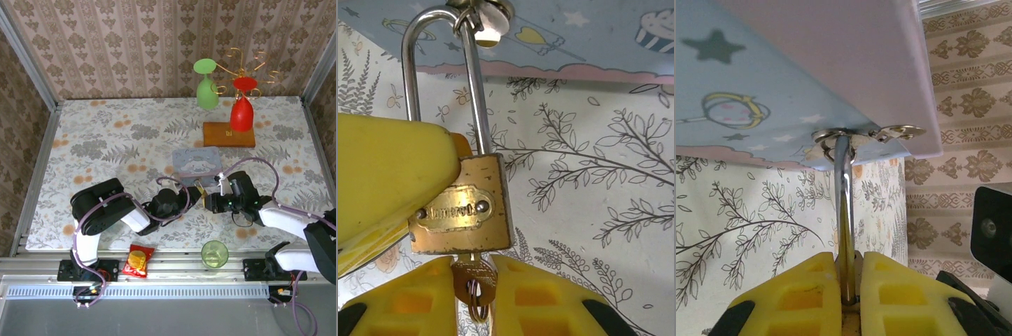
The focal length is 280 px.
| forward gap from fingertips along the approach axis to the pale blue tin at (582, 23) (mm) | 20 |
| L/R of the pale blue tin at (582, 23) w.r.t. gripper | right |
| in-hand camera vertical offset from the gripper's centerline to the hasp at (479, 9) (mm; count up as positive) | 79 |
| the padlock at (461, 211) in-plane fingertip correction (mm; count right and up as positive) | [-4, 30] |
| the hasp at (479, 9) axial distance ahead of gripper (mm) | 24 |
